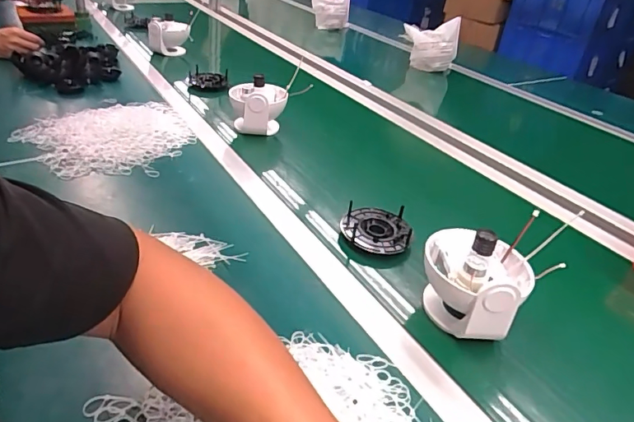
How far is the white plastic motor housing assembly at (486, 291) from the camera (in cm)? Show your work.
Edges: (425, 286), (534, 286)
True size ≈ 12.5 cm
Size in pixels = 534 - 425 = 109 px
Focal length ≈ 460 px
Distance = focal length * true size / size in pixels = 460 * 12.5 / 109 = 52.8 cm
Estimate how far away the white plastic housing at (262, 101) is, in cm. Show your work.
Edges: (259, 74), (259, 135)
True size ≈ 12.3 cm
Size in pixels = 135 - 74 = 61 px
Distance = focal length * true size / size in pixels = 460 * 12.3 / 61 = 92.8 cm
